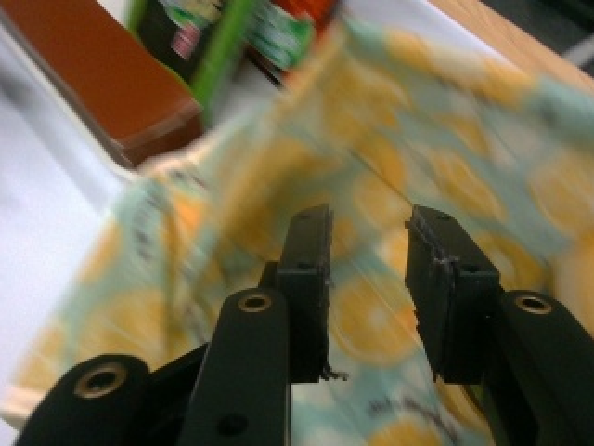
Along the camera's viewing axis, point x=110, y=309 is 147 mm out.
Looking at the yellow lemon-print bag at x=477, y=157 and point x=275, y=225, the one further back is point x=275, y=225.
Of point x=353, y=101 and point x=84, y=342, the shallower in depth is point x=84, y=342.
Taking depth into account, point x=353, y=101 and the yellow lemon-print bag at x=477, y=157 are 57 mm apart.
